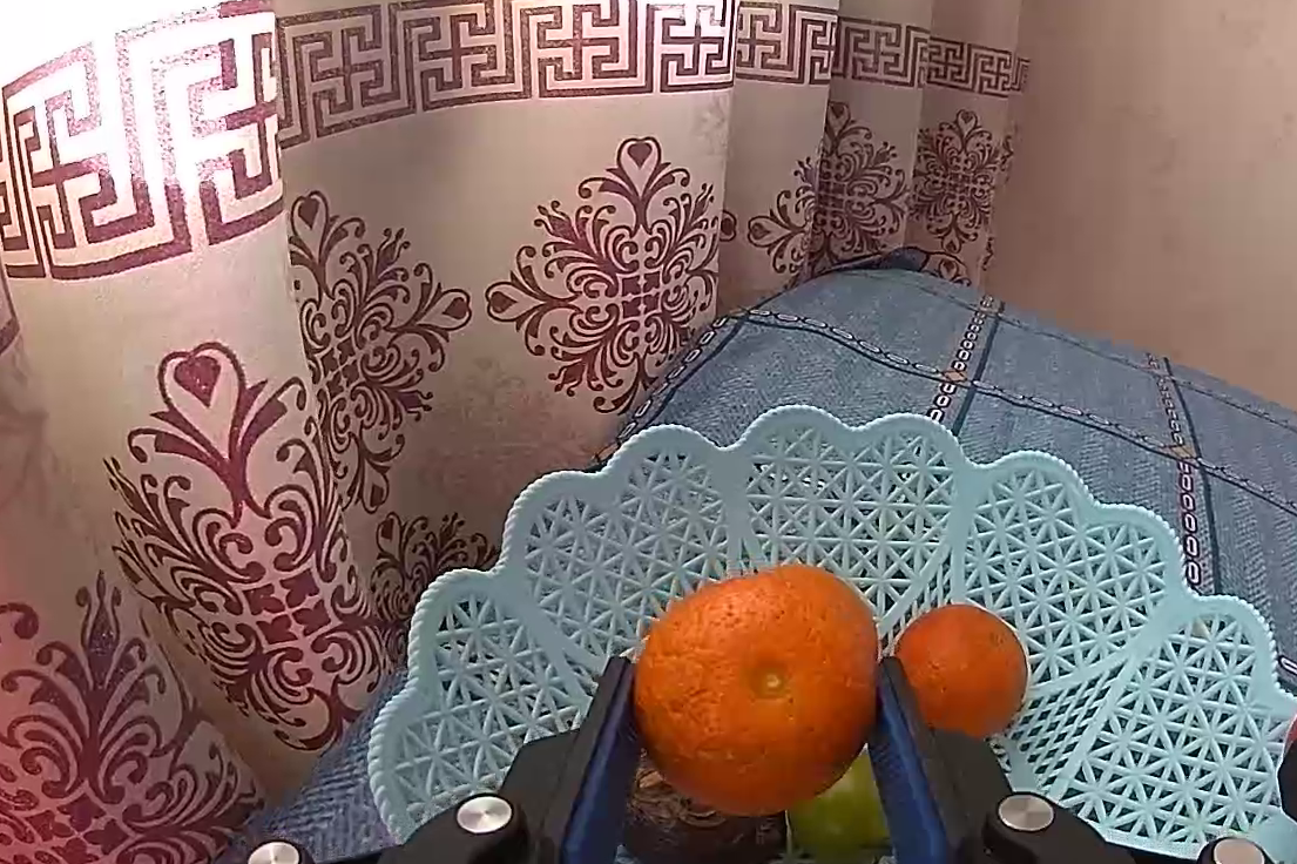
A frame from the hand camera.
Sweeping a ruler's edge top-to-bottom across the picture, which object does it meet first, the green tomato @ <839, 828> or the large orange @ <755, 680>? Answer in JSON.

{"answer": "the large orange"}

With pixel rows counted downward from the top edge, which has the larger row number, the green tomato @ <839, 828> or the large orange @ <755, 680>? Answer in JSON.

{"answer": "the green tomato"}

